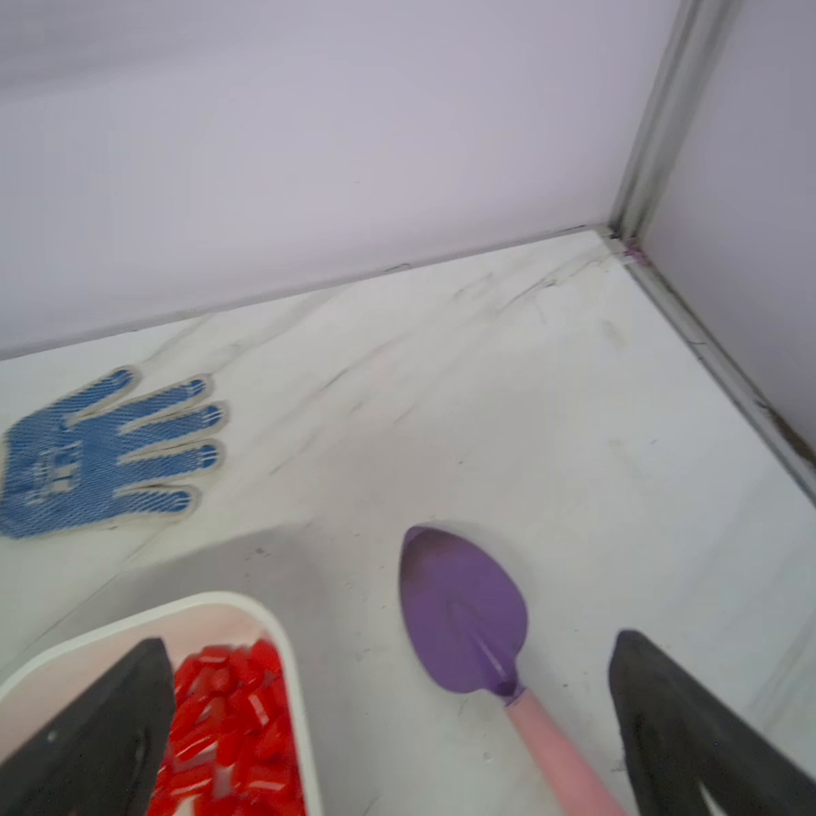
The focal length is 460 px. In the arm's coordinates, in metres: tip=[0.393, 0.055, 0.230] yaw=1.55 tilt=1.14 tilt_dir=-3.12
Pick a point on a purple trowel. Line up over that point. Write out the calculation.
Purple trowel: pixel (459, 615)
Where the gripper would land: (419, 743)
Error right in the picture ~ 0.027 m
Error up in the picture ~ 0.056 m
Picture right, in the arm's axes = (cos(yaw), sin(yaw)) = (cos(1.55), sin(1.55)) = (0.021, 1.000)
Picture up, in the arm's axes = (-sin(yaw), cos(yaw)) = (-1.000, 0.021)
Move = error right * picture right + error up * picture up = 0.027 * (0.021, 1.000) + 0.056 * (-1.000, 0.021) = (-0.055, 0.028) m
Goal = tip + move = (0.393, 0.055) + (-0.055, 0.028) = (0.338, 0.083) m
Distance to move = sqrt((-0.055)**2 + 0.028**2) = 0.062 m
Lined up to begin with (within 0.02 m)? 0.062 >= 0.02, so no
